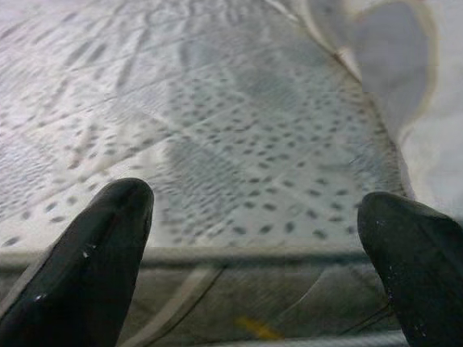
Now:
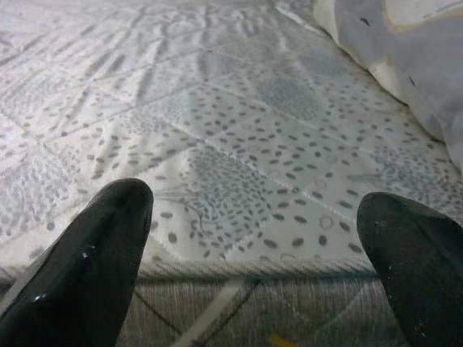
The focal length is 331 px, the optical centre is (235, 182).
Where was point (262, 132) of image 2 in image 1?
[238, 123]
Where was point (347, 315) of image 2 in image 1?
[310, 297]
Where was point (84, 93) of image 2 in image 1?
[63, 83]
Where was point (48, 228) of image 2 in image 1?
[25, 217]
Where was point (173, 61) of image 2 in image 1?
[154, 51]
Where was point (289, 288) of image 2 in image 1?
[255, 272]
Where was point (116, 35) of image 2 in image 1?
[98, 23]
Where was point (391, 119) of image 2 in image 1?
[365, 111]
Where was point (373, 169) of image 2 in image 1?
[344, 159]
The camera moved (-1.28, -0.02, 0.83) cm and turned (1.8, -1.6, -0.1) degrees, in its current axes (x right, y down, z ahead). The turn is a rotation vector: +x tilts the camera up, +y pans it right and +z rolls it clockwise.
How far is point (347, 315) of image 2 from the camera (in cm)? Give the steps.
Same point in image 1: (310, 297)
Lens distortion: small
Without the rotation = (310, 297) rotated by (-1.8, 1.6, 0.1) degrees = (321, 310)
Parallax in x = 321 - 347 = -26 px
Pixels from centre = 321 - 235 = 86 px
Depth = (focal length · move right - pixels from centre · move ahead) / parallax = (331 · (-1.28) - 86 · 0.83) / (-26) = (-423.68 - 71.38) / (-26) = -495.06 / (-26) = 19.0 cm
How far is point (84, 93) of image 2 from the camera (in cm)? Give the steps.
Same point in image 1: (63, 83)
Lens distortion: small
Without the rotation = (63, 83) rotated by (-1.8, 1.6, 0.1) degrees = (76, 95)
Parallax in x = 76 - 84 = -8 px, too small to triangulate
Depth ≈ 37.7 cm
